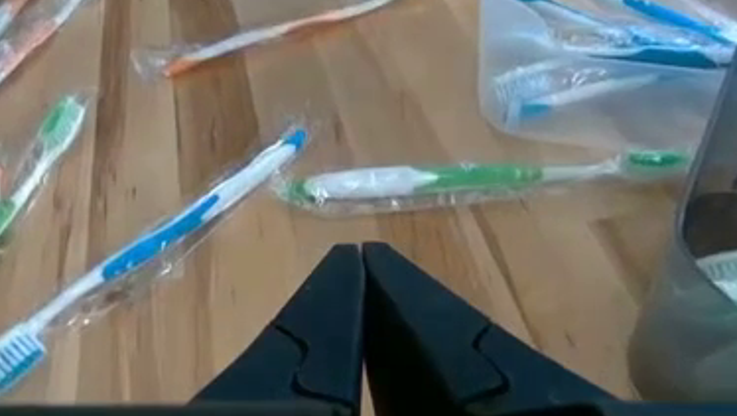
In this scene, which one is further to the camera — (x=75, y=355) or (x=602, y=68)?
(x=602, y=68)

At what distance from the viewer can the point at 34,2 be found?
1.356 ft

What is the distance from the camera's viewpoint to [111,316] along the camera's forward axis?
261mm

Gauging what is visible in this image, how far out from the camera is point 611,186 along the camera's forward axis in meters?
0.31

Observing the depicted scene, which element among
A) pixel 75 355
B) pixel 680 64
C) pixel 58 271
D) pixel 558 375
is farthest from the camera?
pixel 680 64

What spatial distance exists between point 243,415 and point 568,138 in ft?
1.03

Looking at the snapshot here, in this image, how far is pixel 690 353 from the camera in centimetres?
21.9

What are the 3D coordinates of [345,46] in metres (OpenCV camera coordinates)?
(-0.014, -0.097, 0.381)

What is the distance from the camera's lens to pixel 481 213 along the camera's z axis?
0.978ft

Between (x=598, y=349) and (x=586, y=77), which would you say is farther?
(x=586, y=77)

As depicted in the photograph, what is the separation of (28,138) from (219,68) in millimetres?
113

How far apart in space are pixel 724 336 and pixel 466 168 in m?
0.13

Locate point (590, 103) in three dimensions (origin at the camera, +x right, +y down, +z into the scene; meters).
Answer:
(0.111, -0.053, 0.332)

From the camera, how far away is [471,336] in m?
0.07

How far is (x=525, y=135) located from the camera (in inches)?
12.96

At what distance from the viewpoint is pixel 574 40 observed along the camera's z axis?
348 millimetres

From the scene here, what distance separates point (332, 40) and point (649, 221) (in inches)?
7.95
